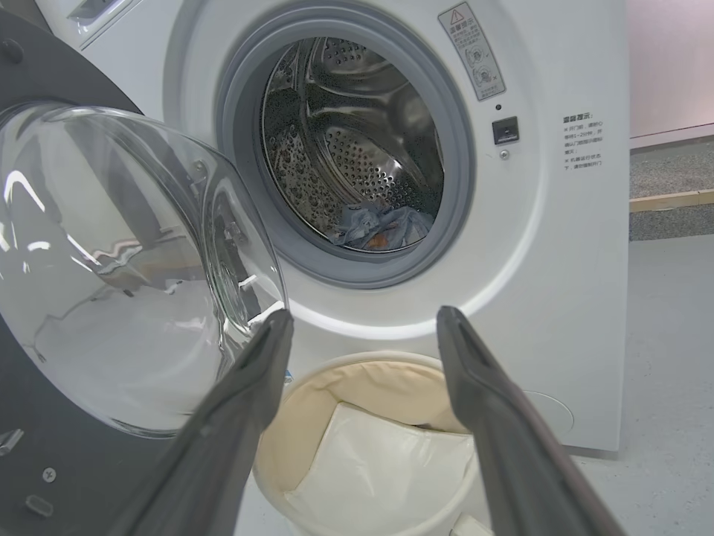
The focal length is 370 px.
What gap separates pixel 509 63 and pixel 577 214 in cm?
15.0

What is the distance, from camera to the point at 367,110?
730mm

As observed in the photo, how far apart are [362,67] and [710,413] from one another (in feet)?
2.577

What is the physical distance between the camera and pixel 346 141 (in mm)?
800

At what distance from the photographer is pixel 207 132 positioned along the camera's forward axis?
1.590 ft

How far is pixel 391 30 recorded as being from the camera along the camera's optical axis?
0.331 metres

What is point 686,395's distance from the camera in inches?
21.23

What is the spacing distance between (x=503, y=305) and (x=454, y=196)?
0.139 meters

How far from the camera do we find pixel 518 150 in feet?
1.133

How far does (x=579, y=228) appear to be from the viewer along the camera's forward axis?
343mm

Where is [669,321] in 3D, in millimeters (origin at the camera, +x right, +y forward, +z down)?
(594, 670, 103)

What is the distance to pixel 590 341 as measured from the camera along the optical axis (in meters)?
0.400

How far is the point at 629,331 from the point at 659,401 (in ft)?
0.535

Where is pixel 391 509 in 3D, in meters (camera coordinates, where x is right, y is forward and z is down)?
(0.046, 0.486, 0.325)

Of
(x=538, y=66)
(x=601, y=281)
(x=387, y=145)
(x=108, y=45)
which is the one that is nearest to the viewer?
(x=538, y=66)

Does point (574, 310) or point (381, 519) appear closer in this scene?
point (574, 310)

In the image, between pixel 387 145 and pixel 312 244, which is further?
pixel 387 145

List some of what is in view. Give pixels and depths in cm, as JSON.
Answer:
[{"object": "drum", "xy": [352, 135], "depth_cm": 78.5}]
